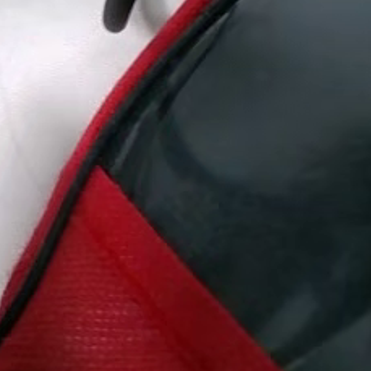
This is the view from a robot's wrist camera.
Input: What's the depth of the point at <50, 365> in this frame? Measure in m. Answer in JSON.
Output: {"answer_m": 0.106}
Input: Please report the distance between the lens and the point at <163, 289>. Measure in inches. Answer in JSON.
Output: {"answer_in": 4.1}
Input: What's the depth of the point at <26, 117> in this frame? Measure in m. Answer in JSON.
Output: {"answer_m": 0.139}
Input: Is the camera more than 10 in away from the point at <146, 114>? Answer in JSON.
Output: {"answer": false}
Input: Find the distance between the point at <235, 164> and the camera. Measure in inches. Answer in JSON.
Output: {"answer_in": 4.5}
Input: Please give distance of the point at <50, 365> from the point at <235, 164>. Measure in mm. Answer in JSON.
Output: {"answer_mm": 46}
